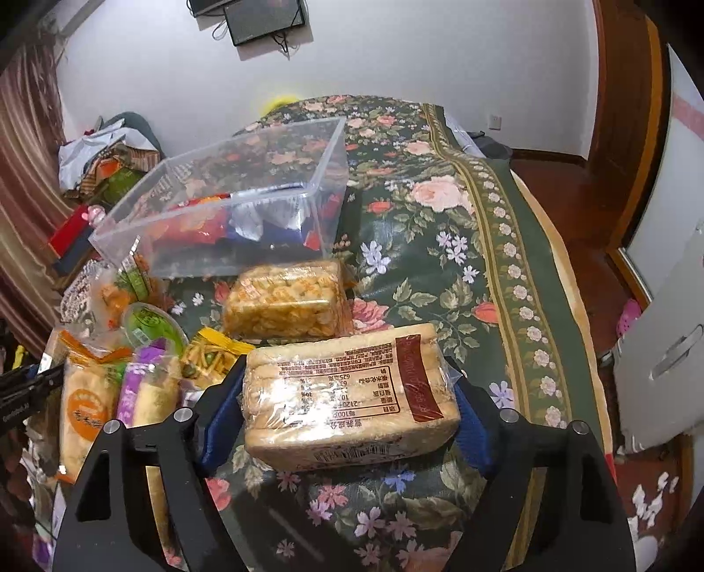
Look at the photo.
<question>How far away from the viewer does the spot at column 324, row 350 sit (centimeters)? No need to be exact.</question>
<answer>about 10 centimeters</answer>
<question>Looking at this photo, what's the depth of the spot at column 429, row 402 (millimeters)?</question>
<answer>about 80 millimeters</answer>
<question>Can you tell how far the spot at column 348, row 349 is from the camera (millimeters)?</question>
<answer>about 95 millimeters</answer>
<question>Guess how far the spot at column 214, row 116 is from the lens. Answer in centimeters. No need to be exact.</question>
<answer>about 126 centimeters</answer>
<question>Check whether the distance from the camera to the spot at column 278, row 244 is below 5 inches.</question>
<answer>no</answer>
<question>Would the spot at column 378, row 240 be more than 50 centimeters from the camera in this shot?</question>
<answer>no</answer>
